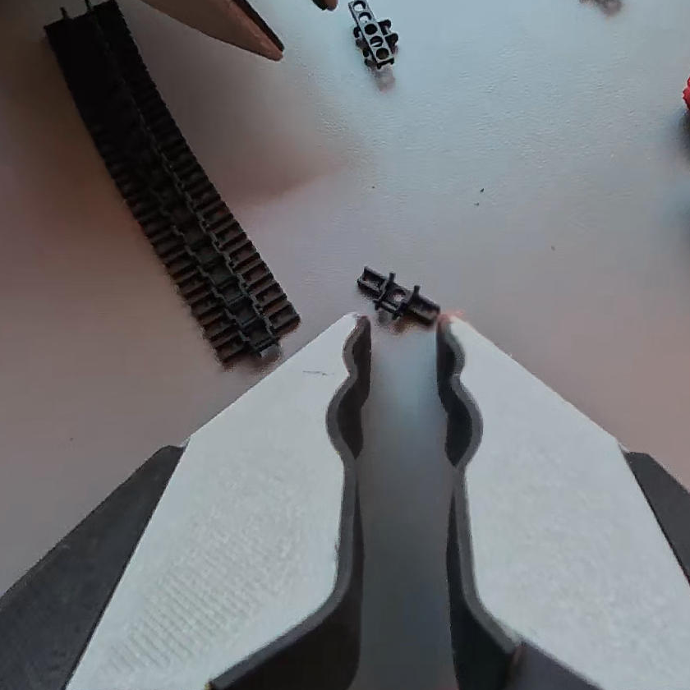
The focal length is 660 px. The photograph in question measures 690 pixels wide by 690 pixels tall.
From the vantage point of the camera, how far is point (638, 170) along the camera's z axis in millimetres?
164

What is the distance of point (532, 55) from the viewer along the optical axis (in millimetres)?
177

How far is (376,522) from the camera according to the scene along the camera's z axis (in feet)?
0.480

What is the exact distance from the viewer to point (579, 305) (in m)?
0.156

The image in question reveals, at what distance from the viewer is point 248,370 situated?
0.161 metres

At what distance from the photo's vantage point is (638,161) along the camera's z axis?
165 millimetres

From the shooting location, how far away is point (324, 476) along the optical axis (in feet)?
0.296

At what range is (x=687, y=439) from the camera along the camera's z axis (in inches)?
5.63

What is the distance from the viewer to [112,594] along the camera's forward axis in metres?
0.074
